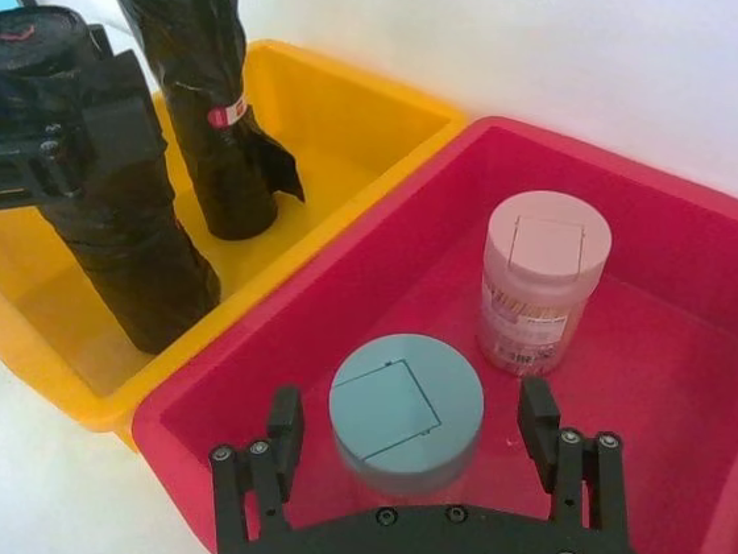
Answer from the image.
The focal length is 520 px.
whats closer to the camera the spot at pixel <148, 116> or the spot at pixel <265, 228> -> spot at pixel <148, 116>
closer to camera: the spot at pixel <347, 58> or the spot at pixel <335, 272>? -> spot at pixel <335, 272>
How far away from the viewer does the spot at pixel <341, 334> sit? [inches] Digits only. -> 10.0
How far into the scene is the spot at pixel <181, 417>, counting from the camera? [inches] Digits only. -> 7.4
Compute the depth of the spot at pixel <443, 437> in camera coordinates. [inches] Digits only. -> 6.0
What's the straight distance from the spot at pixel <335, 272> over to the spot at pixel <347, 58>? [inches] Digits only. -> 7.6
